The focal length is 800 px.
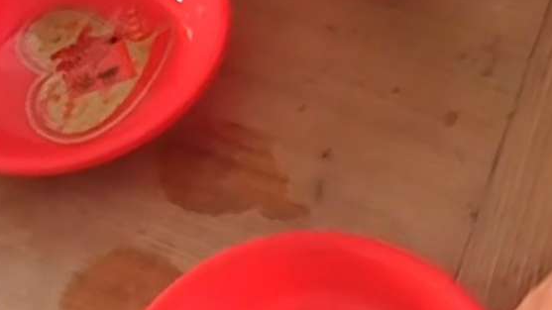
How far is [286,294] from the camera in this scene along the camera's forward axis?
39.9 centimetres

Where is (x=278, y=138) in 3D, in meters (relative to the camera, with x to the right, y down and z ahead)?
(0.002, -0.010, 0.478)

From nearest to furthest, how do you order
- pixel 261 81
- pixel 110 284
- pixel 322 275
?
pixel 322 275, pixel 110 284, pixel 261 81

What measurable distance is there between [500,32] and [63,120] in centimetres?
27.7

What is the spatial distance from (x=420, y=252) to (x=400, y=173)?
0.159ft

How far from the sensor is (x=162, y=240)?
45.7cm

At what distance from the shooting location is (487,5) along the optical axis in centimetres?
51.0

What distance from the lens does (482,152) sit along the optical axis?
0.464 m

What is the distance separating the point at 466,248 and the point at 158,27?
24.2 cm

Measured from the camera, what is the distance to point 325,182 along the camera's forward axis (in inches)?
18.19

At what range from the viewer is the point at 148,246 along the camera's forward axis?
0.458m

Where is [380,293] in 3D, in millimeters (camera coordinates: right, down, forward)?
(53, 69, 400)

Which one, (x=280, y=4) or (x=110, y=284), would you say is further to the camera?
(x=280, y=4)

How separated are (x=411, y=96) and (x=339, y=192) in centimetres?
7.8

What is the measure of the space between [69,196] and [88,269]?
0.055 metres

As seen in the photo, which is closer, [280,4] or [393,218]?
[393,218]

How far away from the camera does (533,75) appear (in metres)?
0.484

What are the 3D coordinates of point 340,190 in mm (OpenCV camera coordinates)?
(38, 20, 459)

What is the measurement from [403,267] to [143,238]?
0.152m

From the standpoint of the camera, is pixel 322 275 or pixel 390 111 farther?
pixel 390 111

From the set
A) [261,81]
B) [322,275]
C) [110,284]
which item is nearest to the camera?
[322,275]

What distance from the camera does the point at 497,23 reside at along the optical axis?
0.503 m

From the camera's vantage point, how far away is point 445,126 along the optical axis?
0.473 metres
